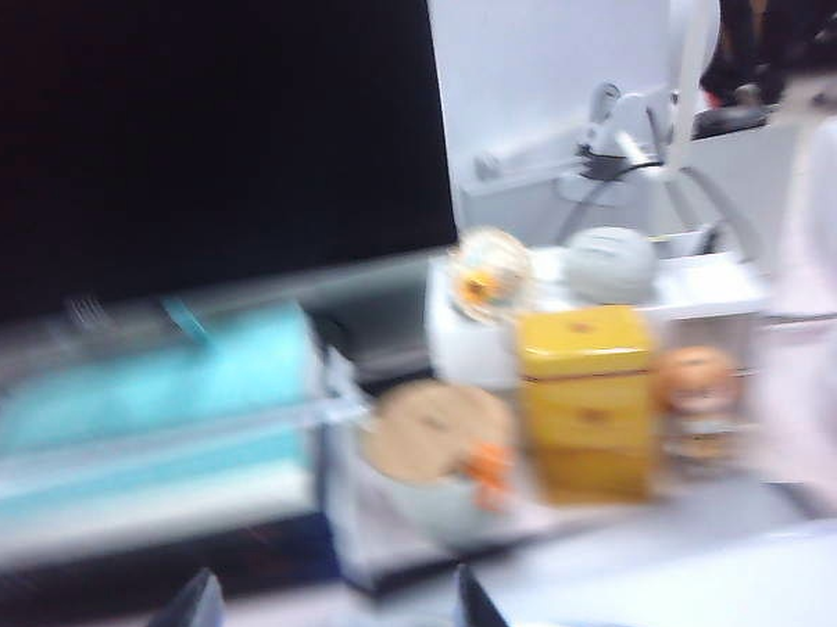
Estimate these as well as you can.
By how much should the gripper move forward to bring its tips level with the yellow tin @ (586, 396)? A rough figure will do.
Approx. 0.27 m.
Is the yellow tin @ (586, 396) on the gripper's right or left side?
It's right for the yellow tin @ (586, 396).
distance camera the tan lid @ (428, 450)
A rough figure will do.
Roughly 0.43 m.
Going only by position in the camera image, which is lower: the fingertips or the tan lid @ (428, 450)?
In the camera image, the fingertips appear lower than the tan lid @ (428, 450).
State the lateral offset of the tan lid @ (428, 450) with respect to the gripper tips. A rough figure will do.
0.02 m right, roughly.
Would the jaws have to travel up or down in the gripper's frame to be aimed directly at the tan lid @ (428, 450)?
It's down.
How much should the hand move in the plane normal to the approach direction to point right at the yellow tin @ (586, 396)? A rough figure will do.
Go 0.13 m right and 0.17 m down.
